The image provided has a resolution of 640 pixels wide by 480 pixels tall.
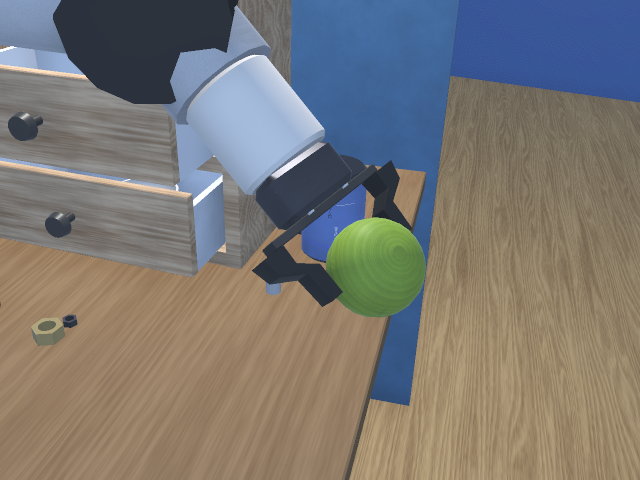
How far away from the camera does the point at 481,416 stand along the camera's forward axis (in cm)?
148.4

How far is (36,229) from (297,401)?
0.375 m

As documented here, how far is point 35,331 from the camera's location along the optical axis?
2.032 feet

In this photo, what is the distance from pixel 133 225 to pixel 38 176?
117 mm

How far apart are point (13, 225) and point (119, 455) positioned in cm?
35.6

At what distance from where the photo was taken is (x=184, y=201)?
656mm

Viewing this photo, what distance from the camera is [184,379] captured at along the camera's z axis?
0.587 meters

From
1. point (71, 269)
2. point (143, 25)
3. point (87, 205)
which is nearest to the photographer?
point (143, 25)

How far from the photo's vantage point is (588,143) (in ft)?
10.079

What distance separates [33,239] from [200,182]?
0.685ft

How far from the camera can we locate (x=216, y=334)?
645 millimetres

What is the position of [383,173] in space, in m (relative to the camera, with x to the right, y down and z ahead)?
(0.044, -0.046, 0.456)

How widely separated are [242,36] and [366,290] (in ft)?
0.573

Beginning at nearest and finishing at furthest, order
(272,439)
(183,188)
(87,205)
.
(272,439) < (87,205) < (183,188)

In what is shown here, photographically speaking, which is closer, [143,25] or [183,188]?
[143,25]

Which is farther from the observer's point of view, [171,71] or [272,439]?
[272,439]

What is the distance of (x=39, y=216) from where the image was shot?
0.727m

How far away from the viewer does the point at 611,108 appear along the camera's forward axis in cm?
356.6

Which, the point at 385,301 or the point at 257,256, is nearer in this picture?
the point at 385,301

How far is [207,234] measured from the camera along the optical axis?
71.9 centimetres

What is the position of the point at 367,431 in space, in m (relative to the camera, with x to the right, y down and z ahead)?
(0.103, 0.416, 1.434)

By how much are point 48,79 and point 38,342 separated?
0.807 ft

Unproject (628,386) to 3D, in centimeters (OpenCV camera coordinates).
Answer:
(74.2, 35.2, 158.7)
